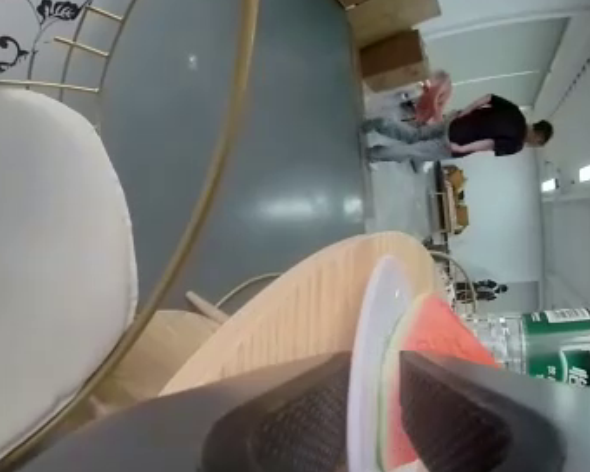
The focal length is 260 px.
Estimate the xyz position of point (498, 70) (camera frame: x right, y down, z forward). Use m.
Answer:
(2.772, -2.481, 2.595)

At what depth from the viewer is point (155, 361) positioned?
432 millimetres

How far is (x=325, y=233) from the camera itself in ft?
4.624

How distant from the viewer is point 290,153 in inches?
47.96

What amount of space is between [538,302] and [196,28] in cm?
668.1

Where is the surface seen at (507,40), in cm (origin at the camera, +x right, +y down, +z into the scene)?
(233.7, -240.6, 195.2)

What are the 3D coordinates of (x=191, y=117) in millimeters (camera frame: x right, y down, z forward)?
(-340, -364, 810)

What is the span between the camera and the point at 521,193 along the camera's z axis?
4033mm

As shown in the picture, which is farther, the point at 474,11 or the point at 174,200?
the point at 474,11

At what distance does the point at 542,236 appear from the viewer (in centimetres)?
383.6

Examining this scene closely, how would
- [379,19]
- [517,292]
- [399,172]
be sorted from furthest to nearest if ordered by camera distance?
[517,292]
[399,172]
[379,19]

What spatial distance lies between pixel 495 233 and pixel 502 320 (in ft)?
19.508

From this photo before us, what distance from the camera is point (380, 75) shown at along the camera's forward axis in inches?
88.32

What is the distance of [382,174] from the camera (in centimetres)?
267.0

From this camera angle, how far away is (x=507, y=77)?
2.705m

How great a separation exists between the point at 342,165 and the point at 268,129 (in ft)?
2.142

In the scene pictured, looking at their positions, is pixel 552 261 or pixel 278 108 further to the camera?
pixel 552 261

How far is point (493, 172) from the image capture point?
14.283ft

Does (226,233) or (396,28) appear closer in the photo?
(226,233)

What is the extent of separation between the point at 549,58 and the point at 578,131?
1170 mm

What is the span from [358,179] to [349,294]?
1.753 meters

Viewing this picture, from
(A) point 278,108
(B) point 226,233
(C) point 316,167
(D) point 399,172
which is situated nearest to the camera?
(B) point 226,233

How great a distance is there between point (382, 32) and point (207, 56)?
2.103 meters
